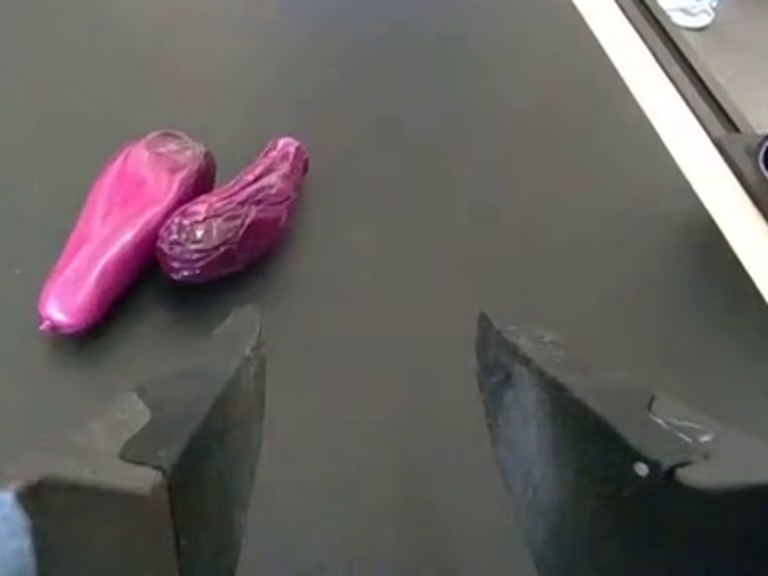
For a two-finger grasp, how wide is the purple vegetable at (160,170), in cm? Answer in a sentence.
The real-world width of the purple vegetable at (160,170) is close to 2.0cm.
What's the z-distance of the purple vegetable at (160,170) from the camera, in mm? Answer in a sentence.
The purple vegetable at (160,170) has a depth from the camera of 155mm.
